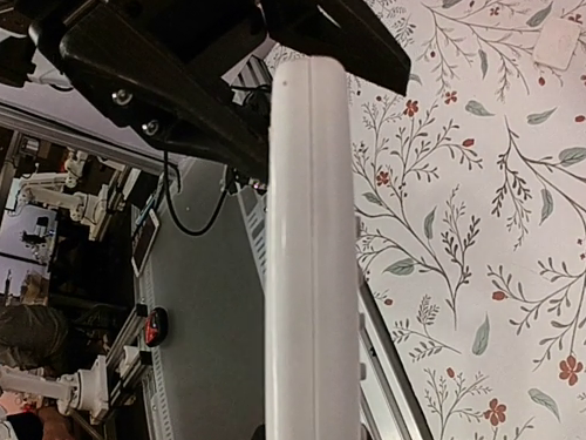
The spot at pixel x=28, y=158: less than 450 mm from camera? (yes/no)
No.

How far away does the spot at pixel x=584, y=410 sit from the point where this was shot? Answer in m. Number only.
0.190

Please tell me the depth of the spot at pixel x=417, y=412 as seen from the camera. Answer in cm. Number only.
28.8

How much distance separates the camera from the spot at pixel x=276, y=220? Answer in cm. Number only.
7.1

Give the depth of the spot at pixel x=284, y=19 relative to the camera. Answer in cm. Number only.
14.4

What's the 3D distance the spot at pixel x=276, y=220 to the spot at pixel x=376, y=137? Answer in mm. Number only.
357

